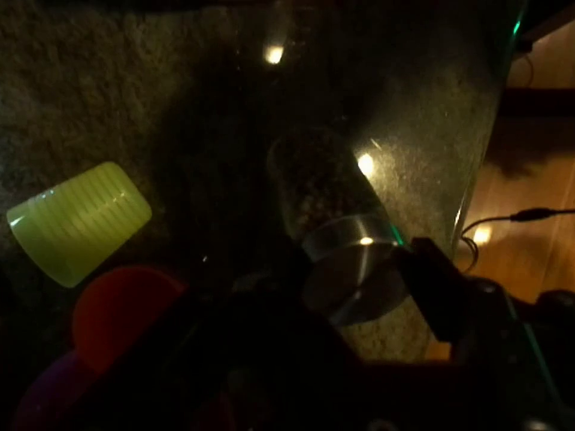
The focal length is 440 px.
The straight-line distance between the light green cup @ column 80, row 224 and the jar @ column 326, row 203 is 237 millimeters.
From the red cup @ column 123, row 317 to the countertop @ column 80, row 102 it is 197 millimeters.
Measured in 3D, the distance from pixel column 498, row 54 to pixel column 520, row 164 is 1115 millimeters.
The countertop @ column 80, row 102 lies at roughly 379 millimeters from the camera.
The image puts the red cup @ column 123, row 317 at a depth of 311 millimeters.
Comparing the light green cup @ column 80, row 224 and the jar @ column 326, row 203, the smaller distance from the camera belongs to the jar.
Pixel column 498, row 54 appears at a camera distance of 417 millimeters.
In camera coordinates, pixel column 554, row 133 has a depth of 1400 millimeters.
